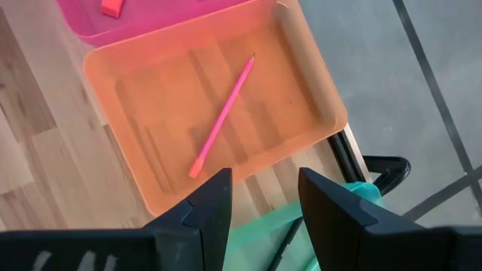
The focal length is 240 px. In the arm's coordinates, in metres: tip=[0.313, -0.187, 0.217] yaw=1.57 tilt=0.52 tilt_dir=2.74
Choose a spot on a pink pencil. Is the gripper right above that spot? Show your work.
Pink pencil: pixel (196, 168)
Going straight down, the gripper lands at: (217, 169)
Offset right in the picture ≈ -0.027 m
Offset up in the picture ≈ 0.001 m
Picture right, in the arm's axes = (cos(yaw), sin(yaw)) = (cos(1.57), sin(1.57)) = (0.001, 1.000)
Picture up, in the arm's axes = (-sin(yaw), cos(yaw)) = (-1.000, 0.001)
Move = offset right · picture right + offset up · picture up = -0.027 · (0.001, 1.000) + 0.001 · (-1.000, 0.001) = (-0.001, -0.027) m
New position = tip + move = (0.313, -0.187) + (-0.001, -0.027) = (0.312, -0.214) m
Distance to move = √((-0.001)² + (-0.027)²) = 0.027 m
Lined up (within 0.02 m)? 0.027 ≥ 0.02, so no
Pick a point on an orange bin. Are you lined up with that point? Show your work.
Orange bin: pixel (163, 74)
Going straight down, the gripper lands at: (217, 169)
Offset right in the picture ≈ -0.074 m
Offset up in the picture ≈ 0.123 m
Picture right, in the arm's axes = (cos(yaw), sin(yaw)) = (cos(1.57), sin(1.57)) = (0.001, 1.000)
Picture up, in the arm's axes = (-sin(yaw), cos(yaw)) = (-1.000, 0.001)
Move = offset right · picture right + offset up · picture up = -0.074 · (0.001, 1.000) + 0.123 · (-1.000, 0.001) = (-0.123, -0.074) m
New position = tip + move = (0.313, -0.187) + (-0.123, -0.074) = (0.190, -0.261) m
Distance to move = √((-0.123)² + (-0.074)²) = 0.144 m
Lined up (within 0.02 m)? 0.144 ≥ 0.02, so no
